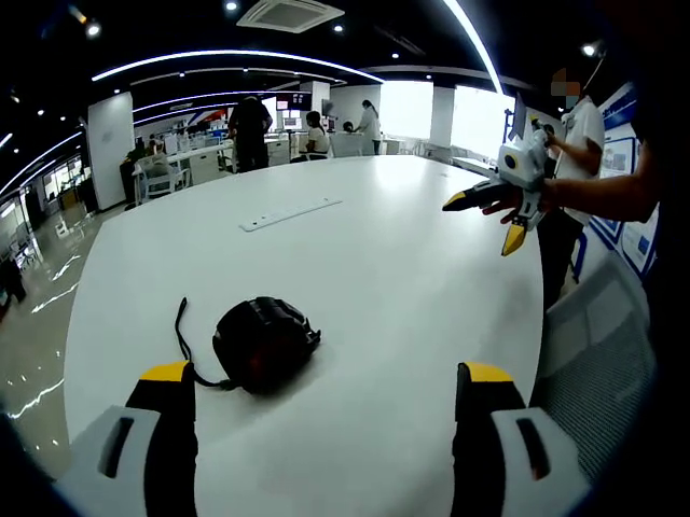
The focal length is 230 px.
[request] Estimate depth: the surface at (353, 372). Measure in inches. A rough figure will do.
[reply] 9 in.
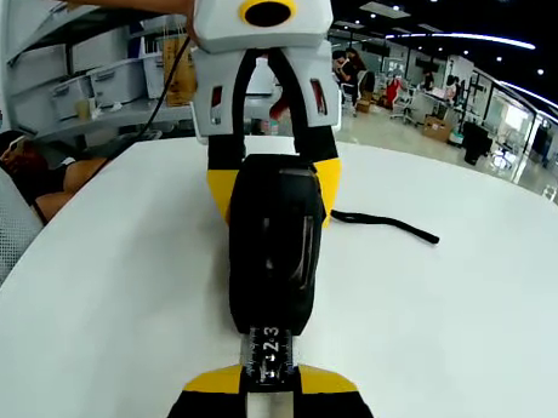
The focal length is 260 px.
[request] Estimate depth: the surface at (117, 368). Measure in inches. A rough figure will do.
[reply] 4 in.
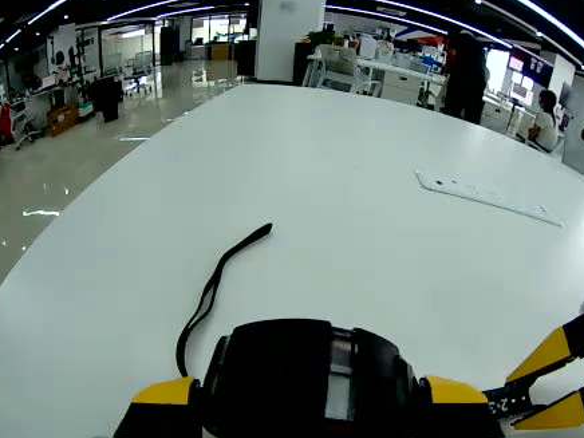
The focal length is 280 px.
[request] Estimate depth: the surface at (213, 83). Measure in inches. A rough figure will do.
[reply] 173 in.
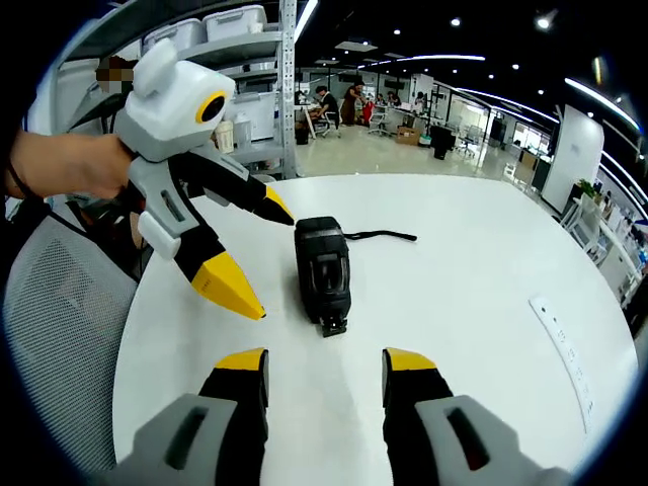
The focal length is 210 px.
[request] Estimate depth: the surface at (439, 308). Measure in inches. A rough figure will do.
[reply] 9 in.
